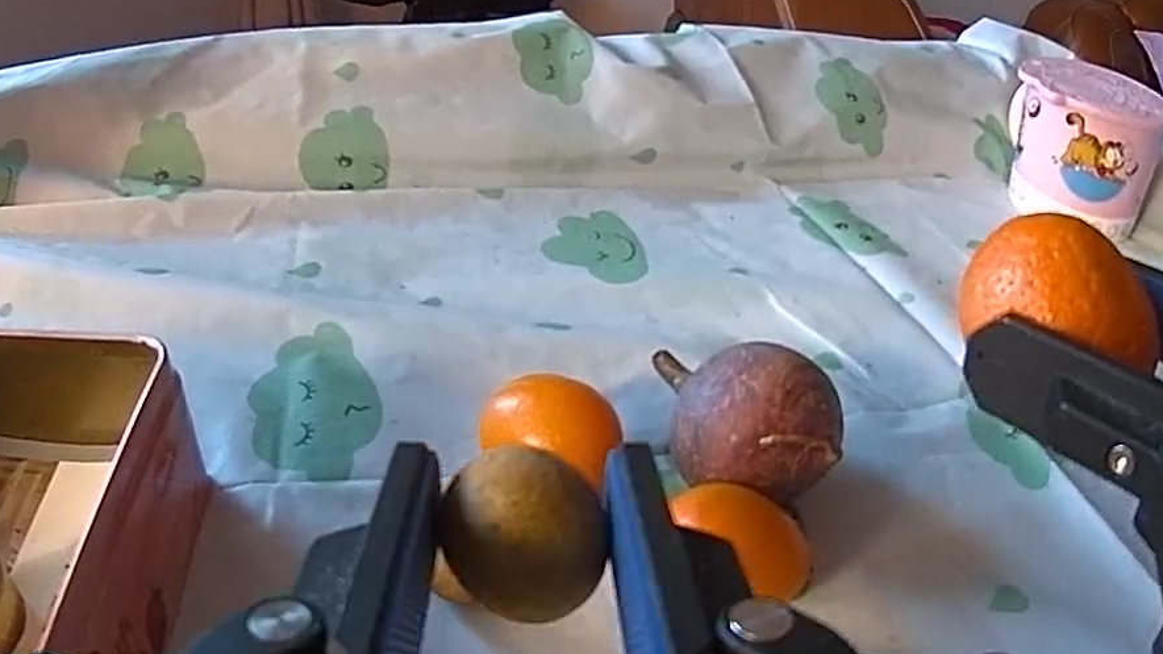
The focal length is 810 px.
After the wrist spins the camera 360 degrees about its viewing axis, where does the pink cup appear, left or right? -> right
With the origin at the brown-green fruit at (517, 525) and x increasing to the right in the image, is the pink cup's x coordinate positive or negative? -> positive
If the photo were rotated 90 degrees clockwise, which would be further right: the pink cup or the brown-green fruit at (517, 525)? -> the pink cup
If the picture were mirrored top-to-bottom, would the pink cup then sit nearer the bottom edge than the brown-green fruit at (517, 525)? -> yes
